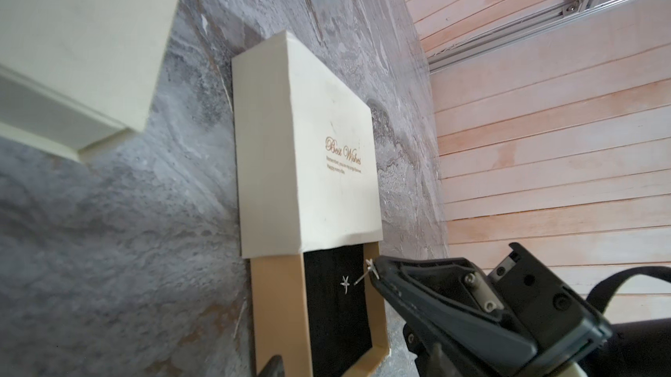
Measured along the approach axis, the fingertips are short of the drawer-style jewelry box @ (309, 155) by 5.4cm.
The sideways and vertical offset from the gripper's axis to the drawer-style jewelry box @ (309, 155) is 2.1cm left and 5.6cm up.
